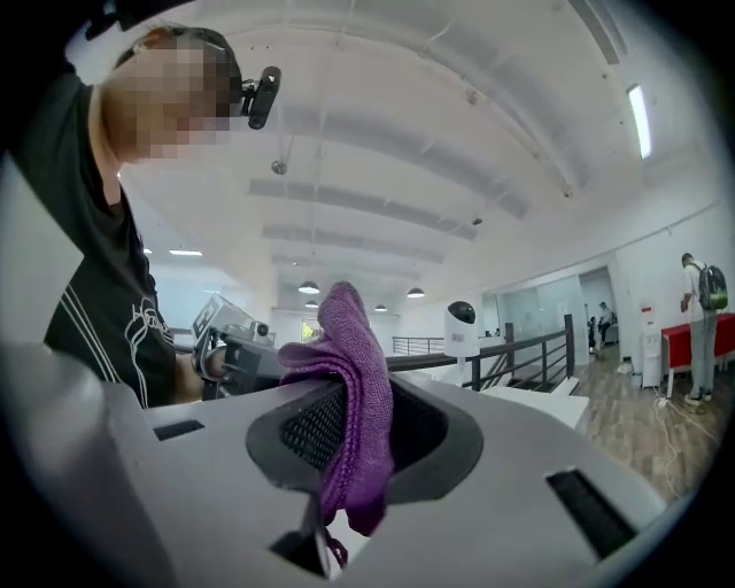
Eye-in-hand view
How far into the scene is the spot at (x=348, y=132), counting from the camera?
1.94 meters.
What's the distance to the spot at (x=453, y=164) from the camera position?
2.40 meters.
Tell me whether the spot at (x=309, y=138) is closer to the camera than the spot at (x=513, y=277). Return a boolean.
True
